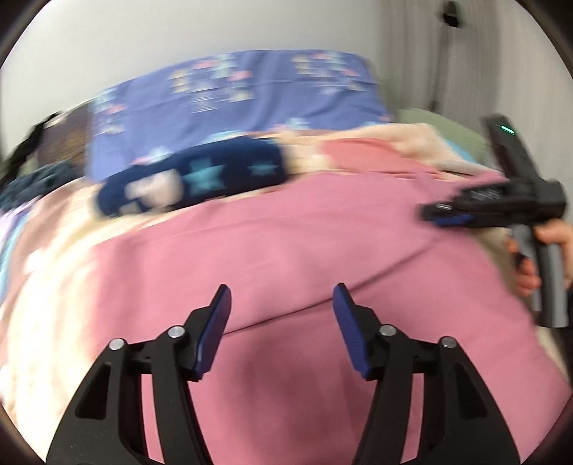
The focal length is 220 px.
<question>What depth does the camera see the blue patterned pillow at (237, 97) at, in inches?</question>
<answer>31.9 in.</answer>
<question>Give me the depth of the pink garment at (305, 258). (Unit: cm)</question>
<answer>20.9 cm.</answer>
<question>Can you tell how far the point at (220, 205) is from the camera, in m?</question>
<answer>0.281 m.</answer>
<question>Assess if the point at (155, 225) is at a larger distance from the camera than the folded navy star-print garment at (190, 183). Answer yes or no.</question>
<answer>No.</answer>
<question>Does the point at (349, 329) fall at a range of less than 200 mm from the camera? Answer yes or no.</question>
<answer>Yes.</answer>
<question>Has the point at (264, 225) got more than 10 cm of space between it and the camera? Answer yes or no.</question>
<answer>Yes.</answer>
